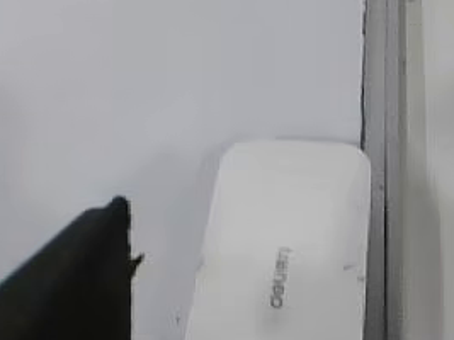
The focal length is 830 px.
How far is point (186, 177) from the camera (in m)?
0.372
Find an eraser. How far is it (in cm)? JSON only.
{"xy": [272, 318], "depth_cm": 29.4}
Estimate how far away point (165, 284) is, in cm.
34.1
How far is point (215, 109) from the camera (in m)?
0.396
